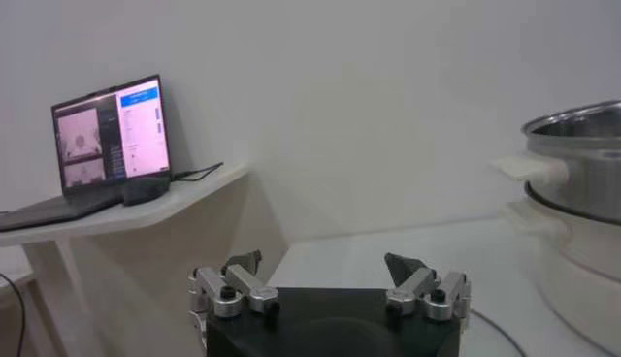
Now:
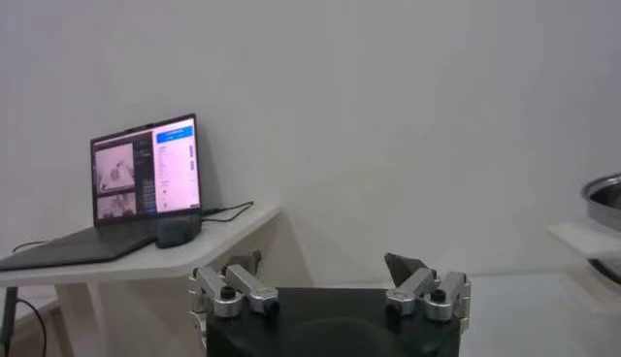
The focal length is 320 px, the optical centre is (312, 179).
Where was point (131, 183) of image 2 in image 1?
[98, 149]
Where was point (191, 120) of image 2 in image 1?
[155, 81]
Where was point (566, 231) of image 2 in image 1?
[505, 162]
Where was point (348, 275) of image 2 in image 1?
[320, 230]
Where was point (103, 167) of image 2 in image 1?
[67, 134]
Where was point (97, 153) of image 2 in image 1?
[59, 120]
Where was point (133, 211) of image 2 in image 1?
[102, 178]
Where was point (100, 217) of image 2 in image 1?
[68, 186]
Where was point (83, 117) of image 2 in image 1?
[41, 82]
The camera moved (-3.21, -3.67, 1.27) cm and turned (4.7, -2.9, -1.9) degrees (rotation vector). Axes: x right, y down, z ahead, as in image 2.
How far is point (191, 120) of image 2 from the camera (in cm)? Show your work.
In image 1: (155, 81)
Lens distortion: small
With the camera's turn undone = (155, 81) rotated by (-4.7, 2.9, 1.9) degrees = (180, 106)
Parallax in y = 106 - 120 = -14 px
Pixels from centre = 106 - 179 = -73 px
Depth = (focal length * move down - pixels from centre * move ahead) / parallax = (320 * (-3.67) - (-73) * 1.27) / (-14) = (-1174.4 - (-92.71)) / (-14) = -1081.69 / (-14) = 77.3 cm
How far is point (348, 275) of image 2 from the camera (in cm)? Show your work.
In image 1: (320, 230)
Lens distortion: small
With the camera's turn undone = (320, 230) rotated by (-4.7, 2.9, 1.9) degrees = (334, 258)
Parallax in y = 258 - 275 = -17 px
Pixels from centre = 258 - 179 = 79 px
Depth = (focal length * move down - pixels from centre * move ahead) / parallax = (320 * (-3.67) - 79 * 1.27) / (-17) = (-1174.4 - 100.33) / (-17) = -1274.73 / (-17) = 75.0 cm
